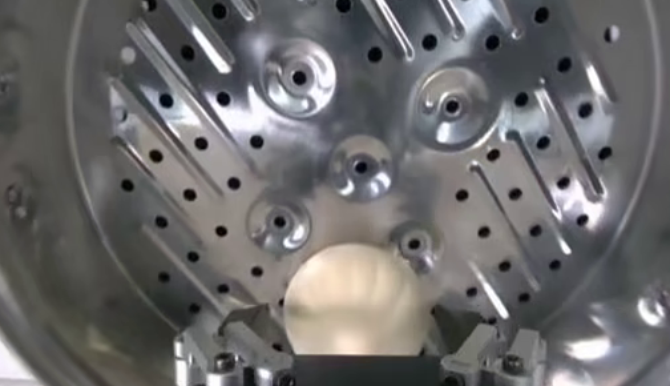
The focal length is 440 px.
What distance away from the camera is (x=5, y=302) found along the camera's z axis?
16.3 centimetres

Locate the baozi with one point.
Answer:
(351,297)

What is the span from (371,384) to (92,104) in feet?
0.582

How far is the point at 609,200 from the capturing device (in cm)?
22.2

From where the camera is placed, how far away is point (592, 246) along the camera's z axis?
227 mm

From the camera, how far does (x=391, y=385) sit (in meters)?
0.145

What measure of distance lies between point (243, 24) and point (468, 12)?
0.103 meters

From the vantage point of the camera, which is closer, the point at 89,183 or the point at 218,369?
the point at 218,369

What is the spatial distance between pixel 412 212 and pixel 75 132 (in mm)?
172

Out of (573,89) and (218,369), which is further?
(573,89)

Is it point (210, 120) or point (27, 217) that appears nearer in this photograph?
point (27, 217)

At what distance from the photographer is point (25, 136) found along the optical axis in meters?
0.181

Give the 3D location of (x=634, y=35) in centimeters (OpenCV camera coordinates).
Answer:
(13.3, -7.0, 19.5)

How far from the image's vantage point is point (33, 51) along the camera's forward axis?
175 millimetres

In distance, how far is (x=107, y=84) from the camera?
0.208 metres

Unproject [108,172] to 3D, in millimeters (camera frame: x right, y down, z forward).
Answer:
(-115, -10, 220)

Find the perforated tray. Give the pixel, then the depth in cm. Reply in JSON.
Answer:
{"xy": [355, 99], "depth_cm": 21.6}

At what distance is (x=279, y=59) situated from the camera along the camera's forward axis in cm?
21.0

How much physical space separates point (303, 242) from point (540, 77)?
0.146 meters
